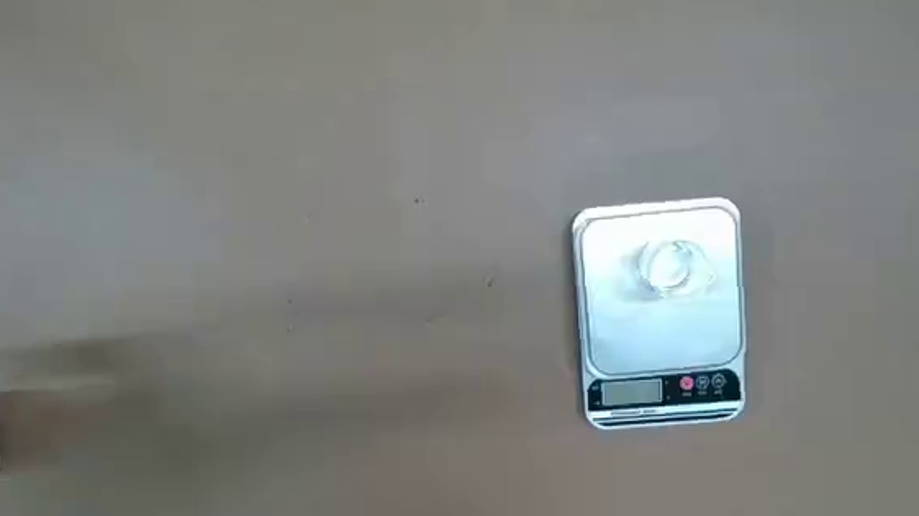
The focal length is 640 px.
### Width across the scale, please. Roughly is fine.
About 0.14 m.

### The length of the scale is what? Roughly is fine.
About 0.20 m.

